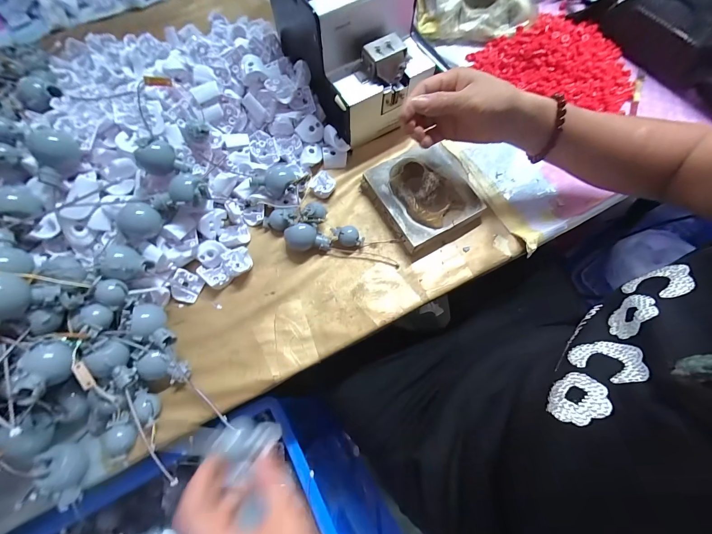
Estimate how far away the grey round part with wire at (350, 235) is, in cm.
36.6
